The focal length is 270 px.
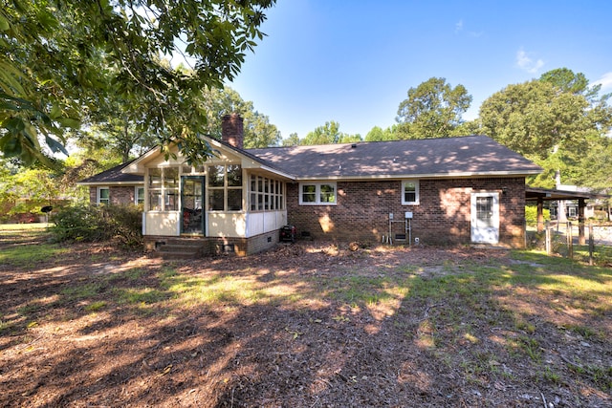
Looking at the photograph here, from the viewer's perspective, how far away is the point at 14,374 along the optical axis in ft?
8.78

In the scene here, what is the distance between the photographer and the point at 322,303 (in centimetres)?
462

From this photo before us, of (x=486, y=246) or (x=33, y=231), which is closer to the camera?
(x=486, y=246)

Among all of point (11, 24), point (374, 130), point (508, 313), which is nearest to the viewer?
point (11, 24)

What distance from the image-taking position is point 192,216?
9336mm

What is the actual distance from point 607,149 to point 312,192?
34716 millimetres

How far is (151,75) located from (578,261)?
36.9ft

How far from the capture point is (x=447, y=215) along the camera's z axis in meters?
10.8

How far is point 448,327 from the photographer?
371 cm

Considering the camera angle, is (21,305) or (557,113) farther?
(557,113)

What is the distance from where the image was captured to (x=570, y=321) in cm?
390

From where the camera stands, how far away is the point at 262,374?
268cm

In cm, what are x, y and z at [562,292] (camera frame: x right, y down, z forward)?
(487, 169, 505)

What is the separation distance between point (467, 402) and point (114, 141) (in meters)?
26.4

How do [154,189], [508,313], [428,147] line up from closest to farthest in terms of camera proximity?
[508,313], [154,189], [428,147]

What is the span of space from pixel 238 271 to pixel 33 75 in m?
5.30

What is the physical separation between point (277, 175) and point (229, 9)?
6.88 metres

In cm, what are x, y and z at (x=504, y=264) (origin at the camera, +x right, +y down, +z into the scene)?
(563, 171, 755)

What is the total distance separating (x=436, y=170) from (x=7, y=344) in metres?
12.0

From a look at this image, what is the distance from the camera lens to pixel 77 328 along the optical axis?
3730mm

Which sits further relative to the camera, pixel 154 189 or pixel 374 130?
pixel 374 130

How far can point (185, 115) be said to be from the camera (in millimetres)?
3400

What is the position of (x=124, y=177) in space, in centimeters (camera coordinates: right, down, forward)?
(-971, -143, 1425)
